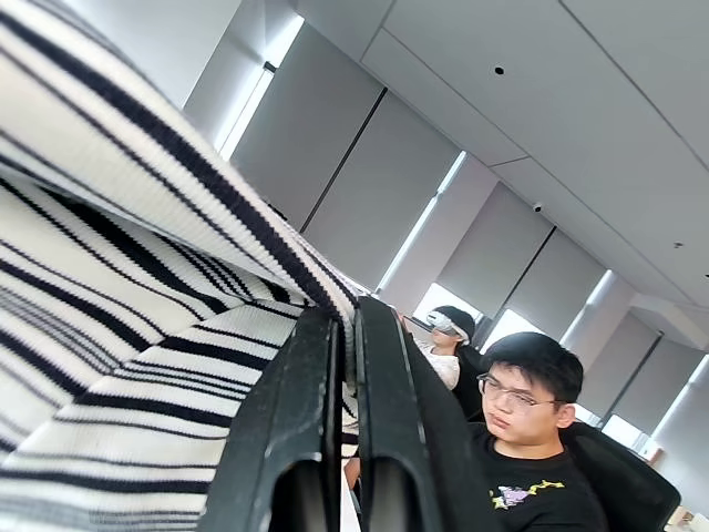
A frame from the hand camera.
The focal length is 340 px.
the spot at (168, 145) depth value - 3 in
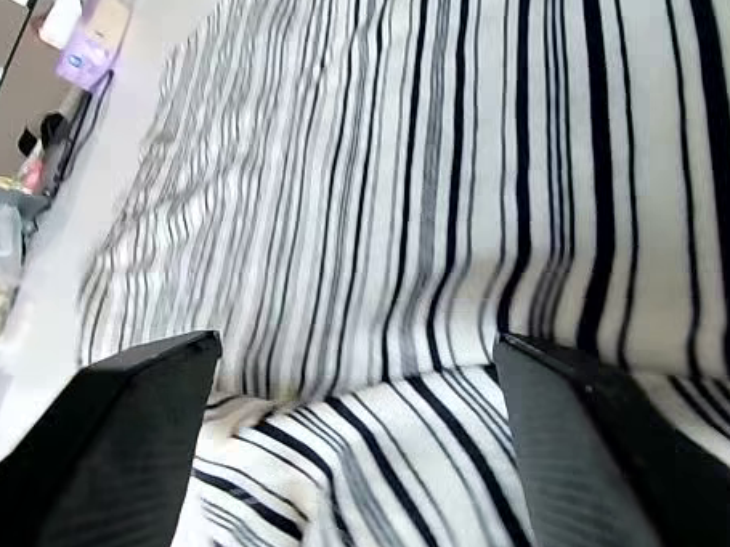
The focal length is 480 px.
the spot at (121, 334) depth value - 12 in
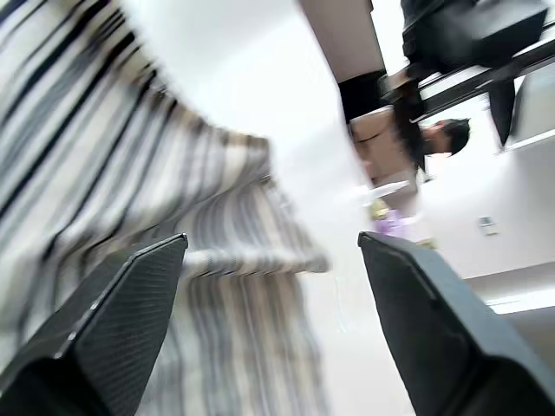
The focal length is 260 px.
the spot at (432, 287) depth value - 2 in
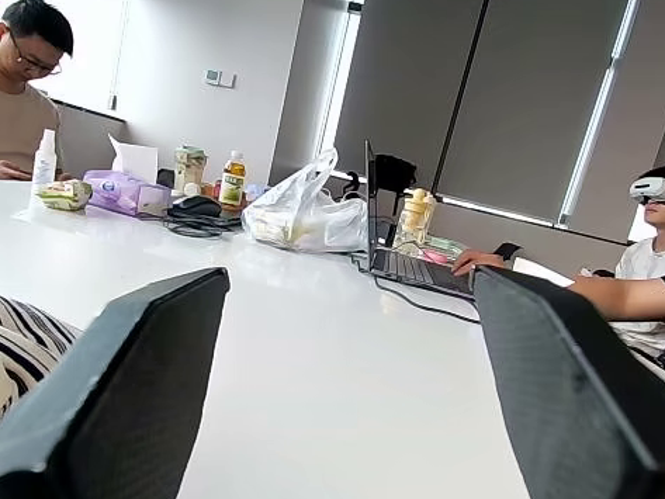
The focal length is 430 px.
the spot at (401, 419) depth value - 12 in
